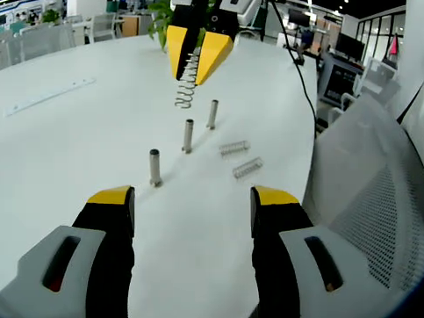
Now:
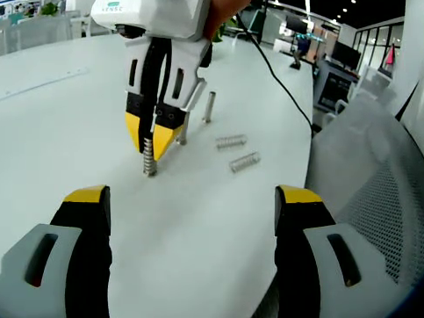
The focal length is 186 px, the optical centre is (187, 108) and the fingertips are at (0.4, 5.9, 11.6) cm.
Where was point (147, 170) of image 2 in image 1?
[153, 181]
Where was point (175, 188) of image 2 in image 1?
[179, 197]
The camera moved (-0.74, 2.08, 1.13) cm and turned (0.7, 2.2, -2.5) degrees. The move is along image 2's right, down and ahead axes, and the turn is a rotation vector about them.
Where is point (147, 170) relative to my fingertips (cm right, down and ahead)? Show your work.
In image 1: (153, 181)
Lens distortion: too large to triangulate
Estimated depth: about 21.1 cm
Right of the camera: about -4.8 cm
Down from the camera: about 7.5 cm
Offset = (right, down, depth) - fingertips = (-4.8, 7.5, 21.1) - (0.4, 5.9, 11.6) = (-5.2, 1.6, 9.5) cm
Would closing now pinch that exact spot? no
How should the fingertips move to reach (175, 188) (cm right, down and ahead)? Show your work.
In image 1: (179, 197)
Lens distortion: too large to triangulate
Estimated depth: about 20.6 cm
Right of the camera: about -1.5 cm
Down from the camera: about 9.5 cm
Offset = (right, down, depth) - fingertips = (-1.5, 9.5, 20.6) - (0.4, 5.9, 11.6) = (-1.9, 3.6, 9.0) cm
Would closing now pinch that exact spot? no
